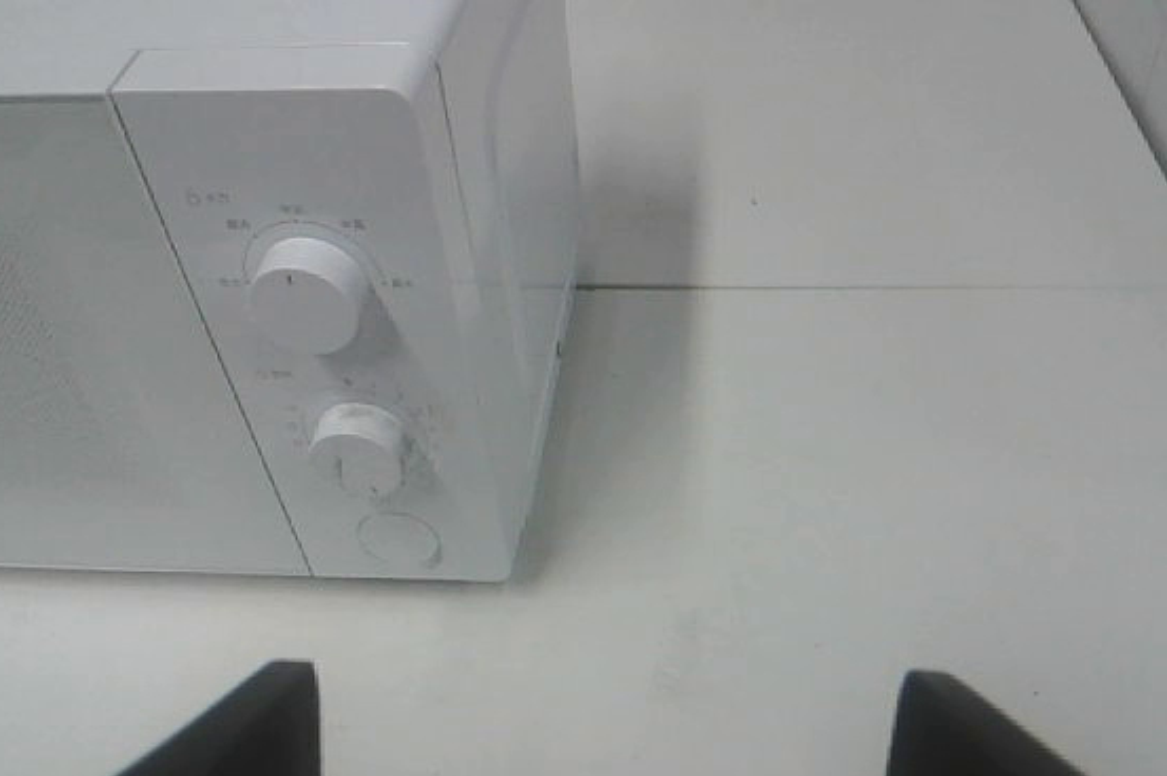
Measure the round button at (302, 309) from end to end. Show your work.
Actual span ≈ 3.8 cm
Endpoints: (284, 346), (334, 246)
Span in the image = √((334 - 284)² + (346 - 246)²) = 112 px
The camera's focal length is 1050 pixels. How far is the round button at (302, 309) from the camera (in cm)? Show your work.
Distance = focal length × actual span / span in the image = 1050 × 3.8 / 112 = 35.6 cm
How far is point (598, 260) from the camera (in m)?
0.636
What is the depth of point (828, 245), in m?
0.627
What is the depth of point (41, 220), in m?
0.339
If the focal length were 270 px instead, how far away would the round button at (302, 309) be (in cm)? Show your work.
Distance = focal length × actual span / span in the image = 270 × 3.8 / 112 = 9.2 cm
